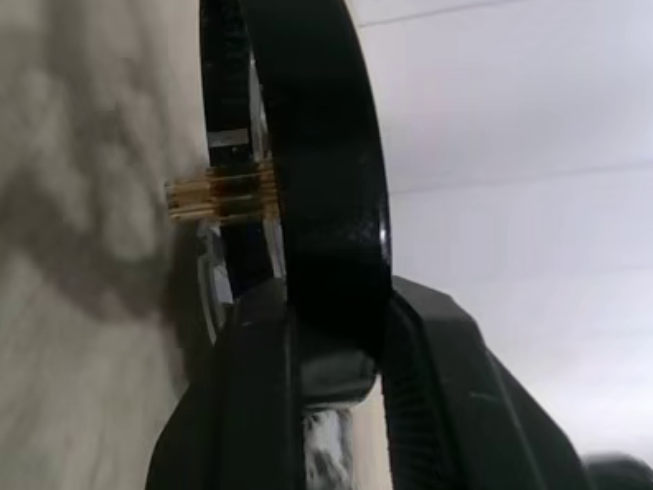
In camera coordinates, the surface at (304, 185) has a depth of 8.1 cm.
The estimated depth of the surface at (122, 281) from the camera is 13.9 cm.
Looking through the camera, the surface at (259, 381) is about 7.0 cm away.
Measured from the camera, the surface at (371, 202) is 8.2 cm away.
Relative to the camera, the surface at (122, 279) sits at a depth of 13.9 cm.
